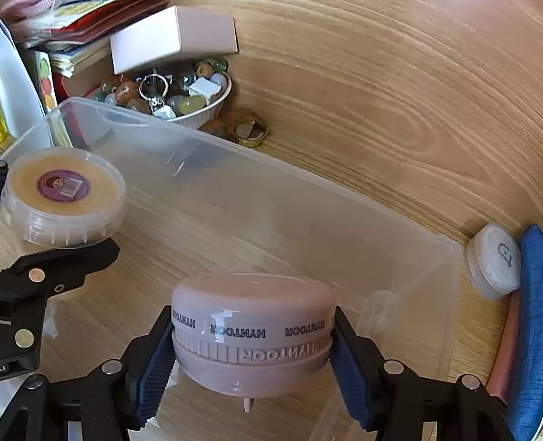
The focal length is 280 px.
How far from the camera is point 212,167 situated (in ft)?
0.453

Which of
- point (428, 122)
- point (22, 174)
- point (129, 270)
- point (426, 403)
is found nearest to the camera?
point (426, 403)

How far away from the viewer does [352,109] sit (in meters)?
0.204

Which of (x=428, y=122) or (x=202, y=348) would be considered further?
(x=428, y=122)

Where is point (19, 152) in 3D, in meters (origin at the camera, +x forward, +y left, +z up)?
(0.120, 0.158, 0.049)

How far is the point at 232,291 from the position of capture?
82 millimetres

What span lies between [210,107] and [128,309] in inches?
5.66

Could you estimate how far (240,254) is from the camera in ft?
0.579

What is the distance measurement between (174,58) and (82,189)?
11.3 centimetres

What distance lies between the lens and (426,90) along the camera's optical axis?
16.4cm

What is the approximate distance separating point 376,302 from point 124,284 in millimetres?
157

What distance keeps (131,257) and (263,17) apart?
0.201 m

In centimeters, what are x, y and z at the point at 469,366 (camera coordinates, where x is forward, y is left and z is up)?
(15.1, -15.4, -10.5)

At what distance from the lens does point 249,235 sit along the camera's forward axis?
179mm

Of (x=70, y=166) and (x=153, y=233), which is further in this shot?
(x=153, y=233)

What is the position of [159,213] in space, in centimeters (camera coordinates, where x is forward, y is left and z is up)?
(18.6, 7.9, 0.6)

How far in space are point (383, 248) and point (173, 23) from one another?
17.7 cm

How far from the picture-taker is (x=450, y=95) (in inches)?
6.15

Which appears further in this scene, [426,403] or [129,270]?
[129,270]

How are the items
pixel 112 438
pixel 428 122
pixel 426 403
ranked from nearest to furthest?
pixel 112 438, pixel 426 403, pixel 428 122

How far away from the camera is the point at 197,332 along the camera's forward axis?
0.075 meters

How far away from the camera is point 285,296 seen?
79 mm

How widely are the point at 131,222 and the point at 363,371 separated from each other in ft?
0.562
